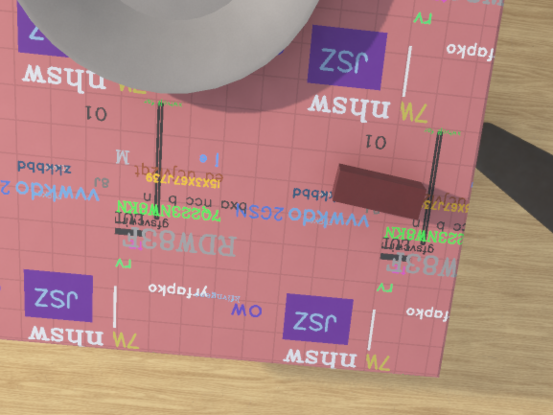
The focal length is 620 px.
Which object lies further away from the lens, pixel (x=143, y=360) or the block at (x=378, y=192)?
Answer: pixel (x=143, y=360)
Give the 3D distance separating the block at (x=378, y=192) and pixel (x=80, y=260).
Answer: about 18.3 cm
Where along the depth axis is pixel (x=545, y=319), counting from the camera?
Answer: about 131.7 cm
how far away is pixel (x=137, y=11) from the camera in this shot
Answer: about 33.4 cm
